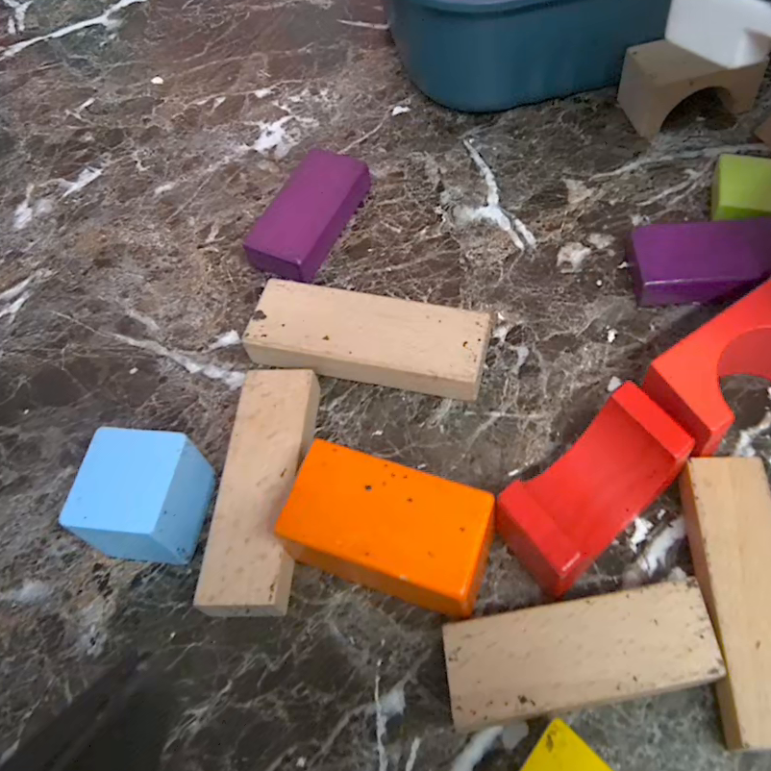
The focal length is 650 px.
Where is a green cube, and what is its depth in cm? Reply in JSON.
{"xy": [748, 181], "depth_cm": 27.5}
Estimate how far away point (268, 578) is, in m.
0.193
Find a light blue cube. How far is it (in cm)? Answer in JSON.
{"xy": [139, 497], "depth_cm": 19.0}
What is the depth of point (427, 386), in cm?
23.4
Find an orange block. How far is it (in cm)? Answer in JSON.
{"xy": [376, 521], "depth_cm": 18.6}
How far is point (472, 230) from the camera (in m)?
0.285
